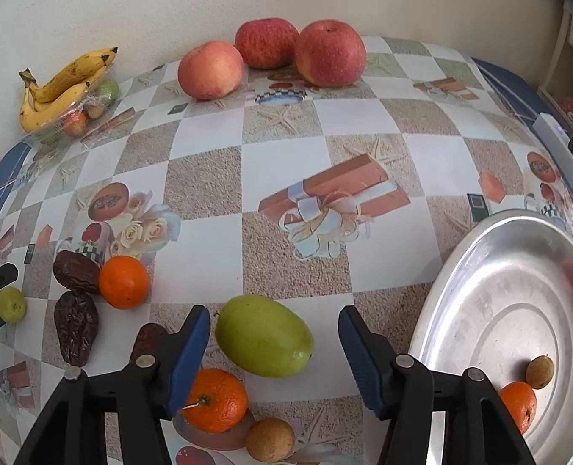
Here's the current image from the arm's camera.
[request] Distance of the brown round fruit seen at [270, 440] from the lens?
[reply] Somewhere near 3.6 inches.
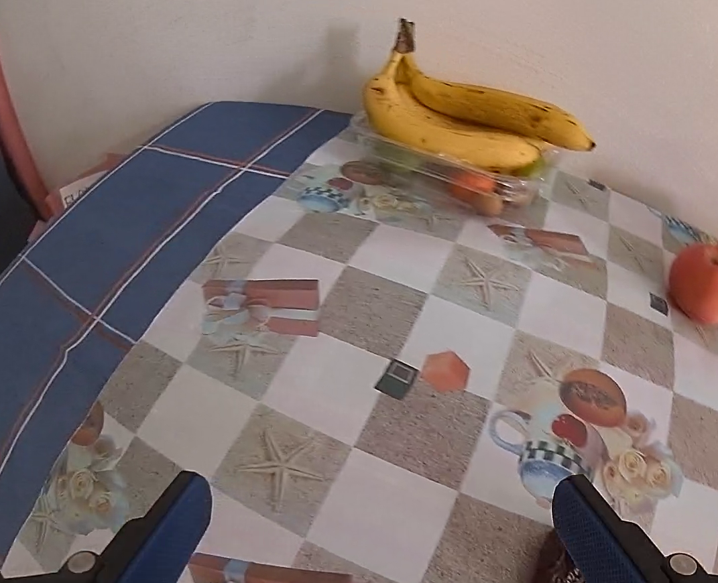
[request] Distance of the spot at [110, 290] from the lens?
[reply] Somewhere near 12.1 inches.
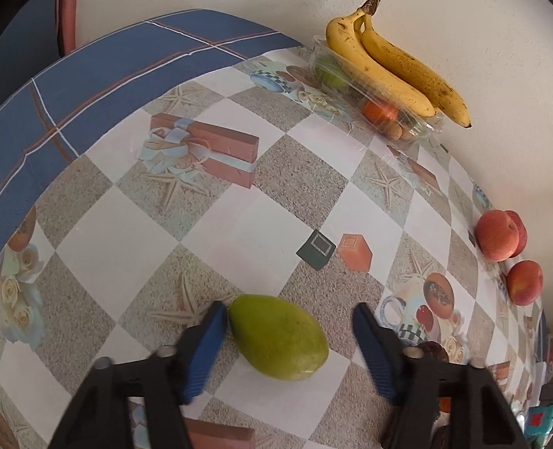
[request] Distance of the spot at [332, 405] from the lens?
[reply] Somewhere near 4.3 inches.
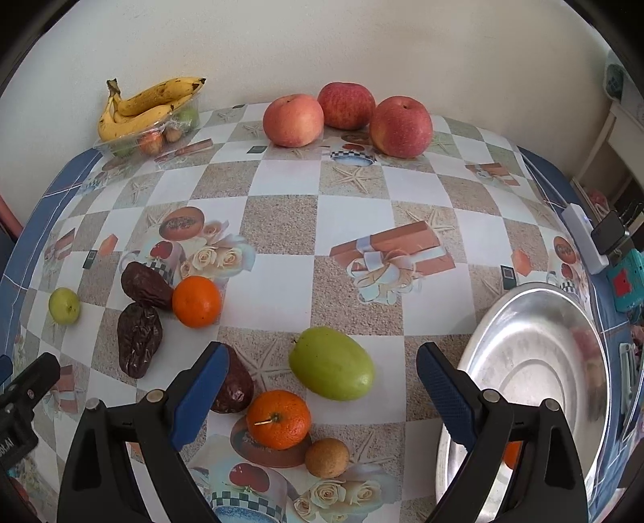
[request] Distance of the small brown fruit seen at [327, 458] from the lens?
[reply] Somewhere near 4.1 inches.
